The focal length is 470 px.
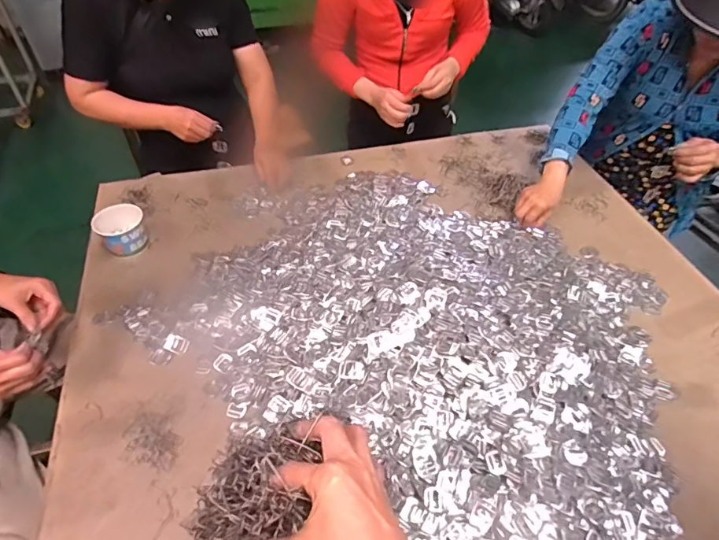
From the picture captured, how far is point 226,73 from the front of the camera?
1255 millimetres

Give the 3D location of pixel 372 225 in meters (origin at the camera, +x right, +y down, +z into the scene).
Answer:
(0.028, -0.094, 1.002)

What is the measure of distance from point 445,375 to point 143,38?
1027 mm

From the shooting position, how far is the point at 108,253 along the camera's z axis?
96.4cm

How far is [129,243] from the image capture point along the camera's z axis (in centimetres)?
95.9

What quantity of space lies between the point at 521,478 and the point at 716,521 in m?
0.294

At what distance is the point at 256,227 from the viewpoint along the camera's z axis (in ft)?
3.442

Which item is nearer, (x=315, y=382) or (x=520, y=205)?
(x=315, y=382)

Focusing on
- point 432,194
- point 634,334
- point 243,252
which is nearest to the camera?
point 634,334

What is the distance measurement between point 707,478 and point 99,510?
2.864ft

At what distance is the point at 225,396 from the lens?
0.756 m

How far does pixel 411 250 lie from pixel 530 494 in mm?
439

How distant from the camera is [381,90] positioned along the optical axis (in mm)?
1209

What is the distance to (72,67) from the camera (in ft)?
3.749

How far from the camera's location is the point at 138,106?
1.130m

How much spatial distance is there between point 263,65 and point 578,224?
2.936 feet

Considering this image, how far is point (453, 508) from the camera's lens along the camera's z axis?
0.620m

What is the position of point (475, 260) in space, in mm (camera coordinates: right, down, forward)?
(217, -18, 882)

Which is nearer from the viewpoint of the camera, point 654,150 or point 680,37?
point 680,37

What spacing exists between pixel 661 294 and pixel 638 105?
1.677 ft

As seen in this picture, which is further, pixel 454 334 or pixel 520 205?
pixel 520 205

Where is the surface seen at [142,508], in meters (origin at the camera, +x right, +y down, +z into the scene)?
(-0.291, 0.320, 0.634)

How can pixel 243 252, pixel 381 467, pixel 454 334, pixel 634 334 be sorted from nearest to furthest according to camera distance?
pixel 381 467 < pixel 454 334 < pixel 634 334 < pixel 243 252
